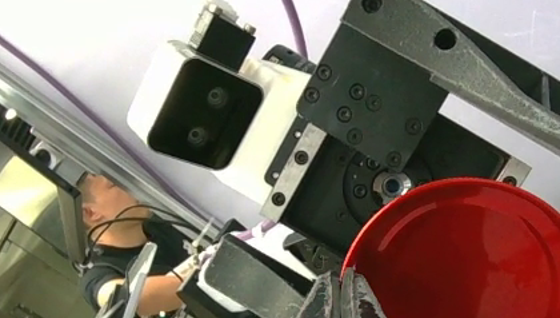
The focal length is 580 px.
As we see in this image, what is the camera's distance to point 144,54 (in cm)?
72.6

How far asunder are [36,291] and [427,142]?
17.446 ft

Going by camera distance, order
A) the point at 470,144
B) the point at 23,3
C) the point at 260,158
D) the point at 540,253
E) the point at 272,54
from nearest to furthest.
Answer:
the point at 540,253 < the point at 470,144 < the point at 260,158 < the point at 272,54 < the point at 23,3

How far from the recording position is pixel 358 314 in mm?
110

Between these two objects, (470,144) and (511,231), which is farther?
(470,144)

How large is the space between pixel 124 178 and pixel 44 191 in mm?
96

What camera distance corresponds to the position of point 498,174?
0.234 meters

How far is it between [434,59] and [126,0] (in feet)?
1.902

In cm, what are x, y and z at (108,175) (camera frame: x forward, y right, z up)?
(79.0, -22.2, -2.4)

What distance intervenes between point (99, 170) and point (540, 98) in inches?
26.79

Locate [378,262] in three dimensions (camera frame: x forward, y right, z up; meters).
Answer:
(0.149, 0.026, -0.027)

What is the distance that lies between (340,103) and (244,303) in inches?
3.46

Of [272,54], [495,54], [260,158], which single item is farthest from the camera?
[272,54]

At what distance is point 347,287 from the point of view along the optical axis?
0.130 meters

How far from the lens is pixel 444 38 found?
7.79 inches

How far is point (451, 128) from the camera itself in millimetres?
236

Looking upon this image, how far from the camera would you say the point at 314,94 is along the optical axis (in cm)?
23.3

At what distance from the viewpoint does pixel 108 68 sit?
0.747m

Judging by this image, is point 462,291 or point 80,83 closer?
point 462,291

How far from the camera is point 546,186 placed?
68.8cm

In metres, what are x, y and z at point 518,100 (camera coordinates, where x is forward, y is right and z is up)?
(0.168, 0.071, 0.018)

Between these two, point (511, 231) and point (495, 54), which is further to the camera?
point (495, 54)

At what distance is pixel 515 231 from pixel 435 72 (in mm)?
71
